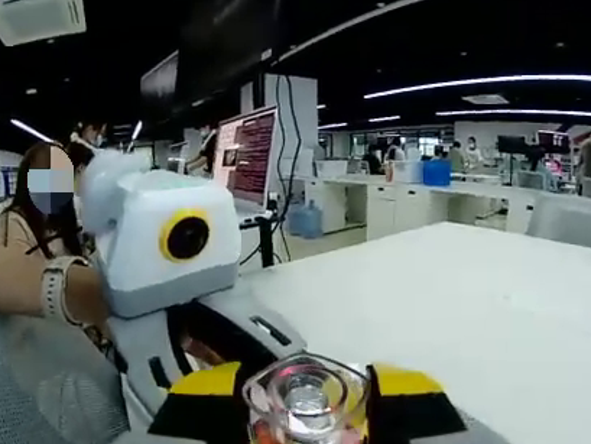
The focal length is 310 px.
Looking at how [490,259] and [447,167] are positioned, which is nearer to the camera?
[490,259]

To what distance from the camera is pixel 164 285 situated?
13.6 cm

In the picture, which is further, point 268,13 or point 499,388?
point 268,13

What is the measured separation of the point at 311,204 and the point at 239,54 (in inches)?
135.06

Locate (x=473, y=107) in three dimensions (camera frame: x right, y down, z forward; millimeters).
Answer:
(2995, -1980, 4297)

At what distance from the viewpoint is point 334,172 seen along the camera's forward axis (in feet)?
13.256

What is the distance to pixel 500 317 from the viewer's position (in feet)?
1.266

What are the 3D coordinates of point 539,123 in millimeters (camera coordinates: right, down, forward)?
(3967, -1665, 3616)

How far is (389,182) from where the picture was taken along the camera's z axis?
2.903 meters

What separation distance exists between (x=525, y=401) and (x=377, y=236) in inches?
115.03

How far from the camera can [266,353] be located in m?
0.145

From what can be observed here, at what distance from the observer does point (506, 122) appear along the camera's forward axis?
4034 millimetres

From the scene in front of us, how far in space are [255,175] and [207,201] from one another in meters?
0.561

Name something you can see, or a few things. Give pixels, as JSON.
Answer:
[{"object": "cap", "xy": [307, 408]}]

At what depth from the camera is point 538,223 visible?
92.1 cm

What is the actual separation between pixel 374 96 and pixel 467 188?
10.042 feet

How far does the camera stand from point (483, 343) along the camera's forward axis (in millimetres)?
333

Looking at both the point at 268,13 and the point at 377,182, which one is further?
the point at 377,182
